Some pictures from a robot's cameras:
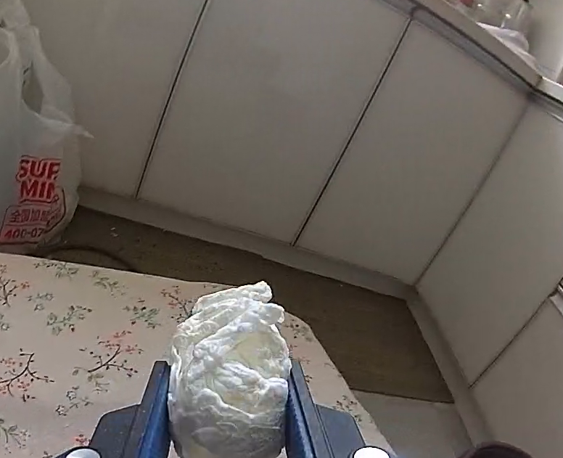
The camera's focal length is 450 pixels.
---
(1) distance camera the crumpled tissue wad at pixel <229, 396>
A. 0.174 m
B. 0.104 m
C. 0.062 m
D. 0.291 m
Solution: B.
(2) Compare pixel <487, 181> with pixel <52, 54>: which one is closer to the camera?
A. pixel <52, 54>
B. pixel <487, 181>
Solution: A.
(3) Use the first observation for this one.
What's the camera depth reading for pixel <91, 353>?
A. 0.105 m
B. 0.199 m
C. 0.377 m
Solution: C.
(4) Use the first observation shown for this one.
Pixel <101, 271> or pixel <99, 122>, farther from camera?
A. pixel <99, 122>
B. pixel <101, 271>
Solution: A.
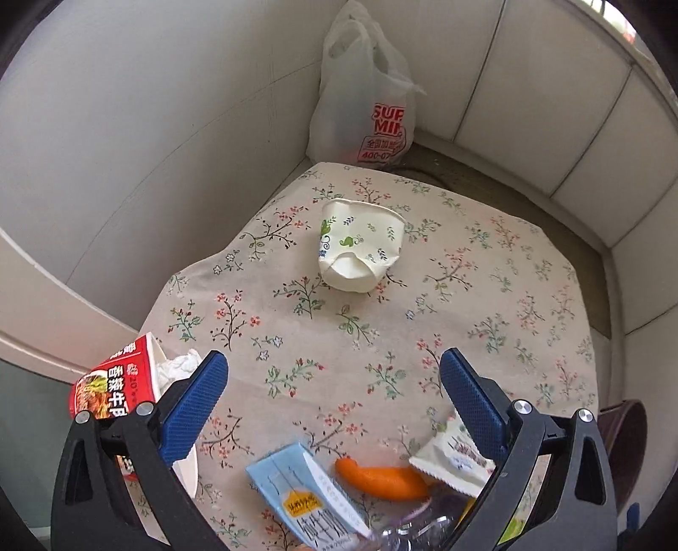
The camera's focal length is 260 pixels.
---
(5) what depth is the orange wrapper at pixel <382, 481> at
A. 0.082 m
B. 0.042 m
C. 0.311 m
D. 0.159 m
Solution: D.
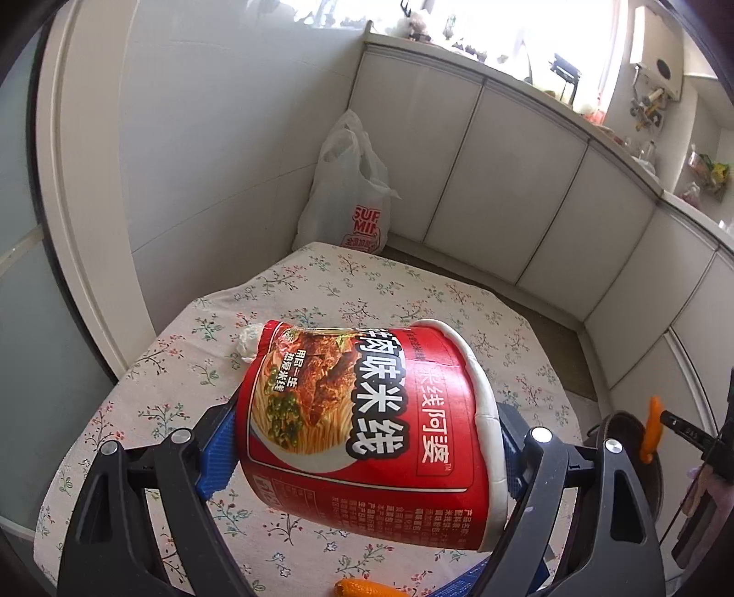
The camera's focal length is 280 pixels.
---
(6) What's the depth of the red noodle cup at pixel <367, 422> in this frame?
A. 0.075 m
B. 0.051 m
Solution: A.
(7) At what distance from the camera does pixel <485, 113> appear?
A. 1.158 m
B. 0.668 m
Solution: B.
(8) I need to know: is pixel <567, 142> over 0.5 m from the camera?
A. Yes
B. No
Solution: A.
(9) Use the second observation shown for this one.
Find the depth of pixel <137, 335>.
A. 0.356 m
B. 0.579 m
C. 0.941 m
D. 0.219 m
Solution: D.
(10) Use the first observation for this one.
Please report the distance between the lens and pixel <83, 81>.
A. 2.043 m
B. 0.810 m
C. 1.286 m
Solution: B.
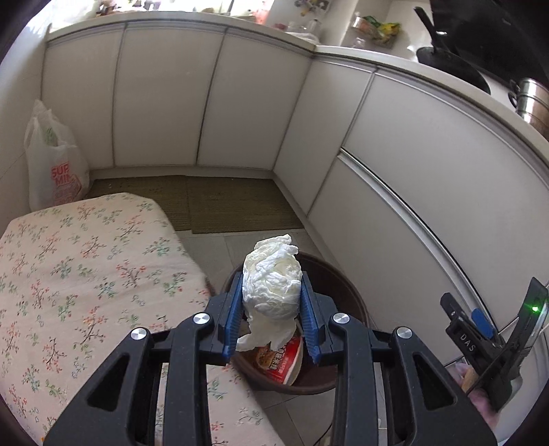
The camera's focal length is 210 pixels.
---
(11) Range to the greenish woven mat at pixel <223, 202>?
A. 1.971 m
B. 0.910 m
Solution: B.
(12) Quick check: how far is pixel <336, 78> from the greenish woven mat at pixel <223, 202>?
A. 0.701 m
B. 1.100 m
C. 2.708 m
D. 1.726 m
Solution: A.
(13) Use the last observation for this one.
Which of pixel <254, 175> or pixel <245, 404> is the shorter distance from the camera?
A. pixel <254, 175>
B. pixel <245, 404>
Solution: B.
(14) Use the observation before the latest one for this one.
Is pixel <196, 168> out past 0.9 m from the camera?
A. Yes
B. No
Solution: B.
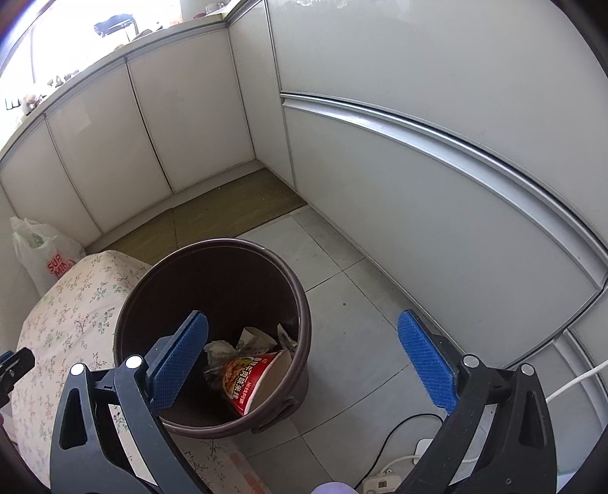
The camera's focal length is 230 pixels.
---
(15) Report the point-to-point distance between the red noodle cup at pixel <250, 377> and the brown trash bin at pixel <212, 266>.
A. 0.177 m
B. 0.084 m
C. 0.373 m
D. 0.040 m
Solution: A.
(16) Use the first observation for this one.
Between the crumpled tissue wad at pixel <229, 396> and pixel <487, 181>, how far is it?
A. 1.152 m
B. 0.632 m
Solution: A.
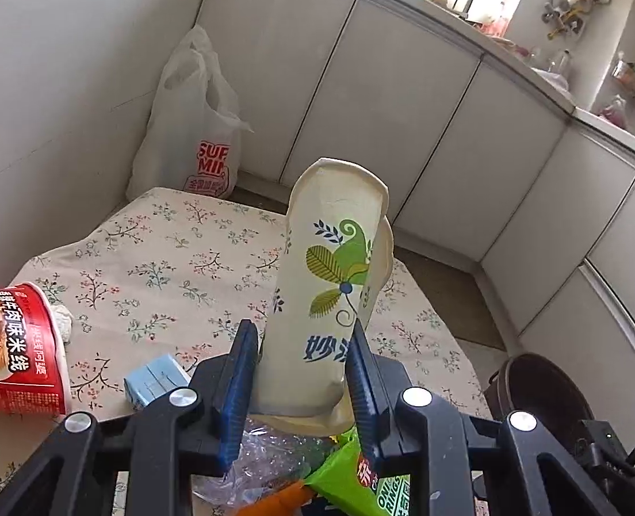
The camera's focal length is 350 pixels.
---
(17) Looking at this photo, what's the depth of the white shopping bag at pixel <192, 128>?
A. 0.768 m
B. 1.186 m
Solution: A.
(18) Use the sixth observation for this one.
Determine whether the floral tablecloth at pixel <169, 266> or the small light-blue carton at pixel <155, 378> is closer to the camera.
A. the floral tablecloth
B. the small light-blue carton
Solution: B.
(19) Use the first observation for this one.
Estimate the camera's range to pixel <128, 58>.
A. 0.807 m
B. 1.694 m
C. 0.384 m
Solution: A.
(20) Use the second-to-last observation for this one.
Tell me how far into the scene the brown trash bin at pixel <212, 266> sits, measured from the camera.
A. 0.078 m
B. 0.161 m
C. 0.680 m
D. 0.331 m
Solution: D.
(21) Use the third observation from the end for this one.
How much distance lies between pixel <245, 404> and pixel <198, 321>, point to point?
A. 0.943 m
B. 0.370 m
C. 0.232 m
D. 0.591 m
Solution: C.
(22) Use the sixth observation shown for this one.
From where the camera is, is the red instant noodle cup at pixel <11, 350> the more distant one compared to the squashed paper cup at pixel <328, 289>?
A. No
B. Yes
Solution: B.
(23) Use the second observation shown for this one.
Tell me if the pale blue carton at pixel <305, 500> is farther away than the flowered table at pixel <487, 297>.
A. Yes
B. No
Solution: B.
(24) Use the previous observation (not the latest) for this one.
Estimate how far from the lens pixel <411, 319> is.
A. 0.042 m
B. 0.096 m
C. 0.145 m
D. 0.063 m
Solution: B.
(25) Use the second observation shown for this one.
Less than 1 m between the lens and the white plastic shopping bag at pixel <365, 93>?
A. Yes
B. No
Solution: A.
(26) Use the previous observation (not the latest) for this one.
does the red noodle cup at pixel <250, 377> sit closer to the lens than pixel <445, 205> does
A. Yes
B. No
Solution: B.
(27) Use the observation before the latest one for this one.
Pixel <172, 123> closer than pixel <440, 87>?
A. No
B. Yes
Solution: A.
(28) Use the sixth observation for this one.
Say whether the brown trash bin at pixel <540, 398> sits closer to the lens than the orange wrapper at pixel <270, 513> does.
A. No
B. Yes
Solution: A.
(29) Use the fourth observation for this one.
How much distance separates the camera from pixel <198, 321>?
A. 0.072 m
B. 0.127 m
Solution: A.
